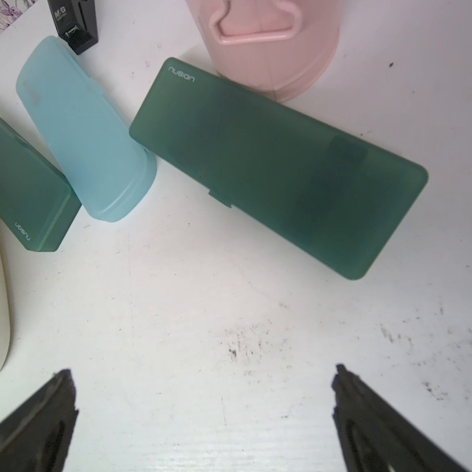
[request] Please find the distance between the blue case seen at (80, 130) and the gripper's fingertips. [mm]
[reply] 235 mm
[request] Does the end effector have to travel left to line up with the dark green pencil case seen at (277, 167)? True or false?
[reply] False
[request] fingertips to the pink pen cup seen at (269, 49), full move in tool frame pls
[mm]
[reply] Right: 41 mm, then up: 109 mm, then forward: 121 mm
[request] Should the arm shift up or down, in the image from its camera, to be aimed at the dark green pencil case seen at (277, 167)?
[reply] Up
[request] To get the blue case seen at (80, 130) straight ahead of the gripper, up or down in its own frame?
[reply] Up
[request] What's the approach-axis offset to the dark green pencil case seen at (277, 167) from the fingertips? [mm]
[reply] 107 mm
